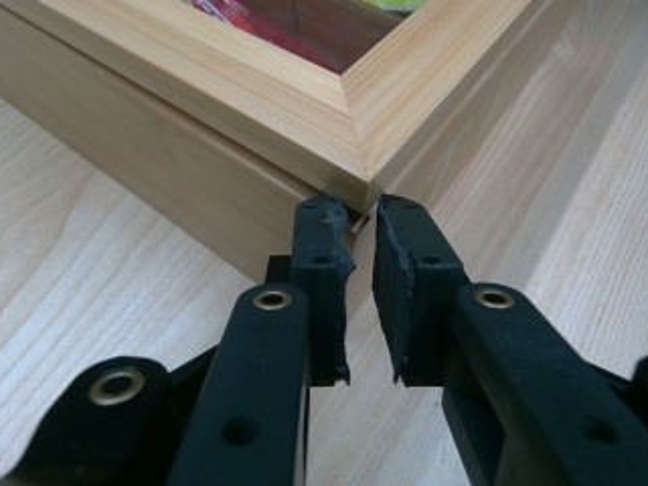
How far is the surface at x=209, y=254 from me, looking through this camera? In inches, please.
about 7.2 in
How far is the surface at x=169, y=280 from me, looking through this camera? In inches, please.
about 6.9 in
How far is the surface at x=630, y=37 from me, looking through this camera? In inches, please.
about 11.0 in
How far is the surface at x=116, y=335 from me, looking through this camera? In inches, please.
about 6.4 in
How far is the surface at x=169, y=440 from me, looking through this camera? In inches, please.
about 2.4 in
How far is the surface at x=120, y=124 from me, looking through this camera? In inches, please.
about 6.0 in
